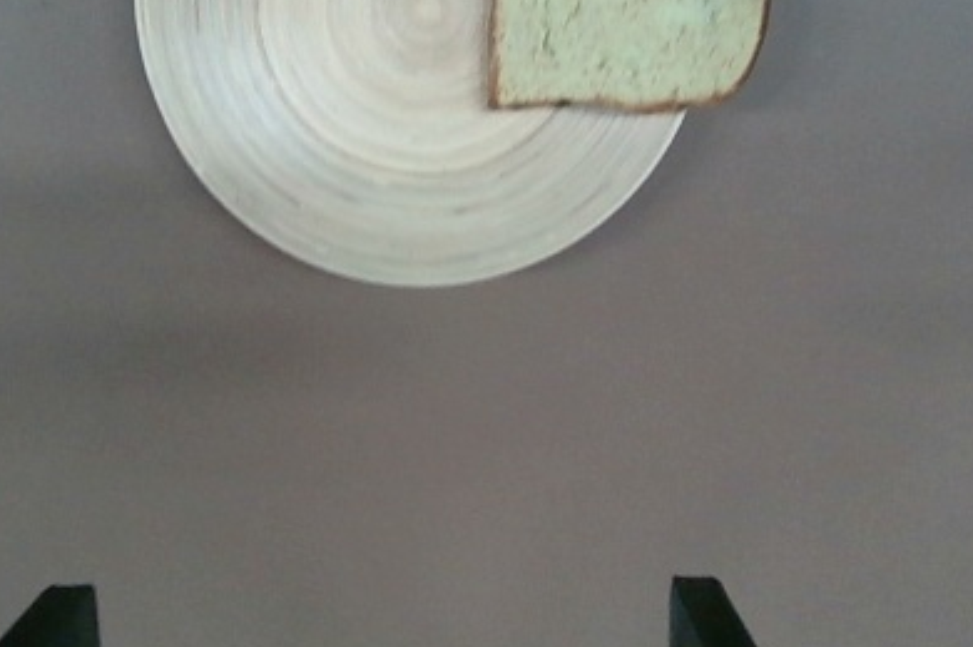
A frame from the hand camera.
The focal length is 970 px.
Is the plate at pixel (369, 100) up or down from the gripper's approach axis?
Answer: up
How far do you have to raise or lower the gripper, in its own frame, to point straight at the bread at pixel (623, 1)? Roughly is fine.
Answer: up: 15 cm
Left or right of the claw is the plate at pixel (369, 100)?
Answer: left
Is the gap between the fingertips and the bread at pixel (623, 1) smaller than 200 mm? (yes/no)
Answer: no
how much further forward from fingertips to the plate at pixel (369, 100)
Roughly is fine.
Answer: around 39 cm
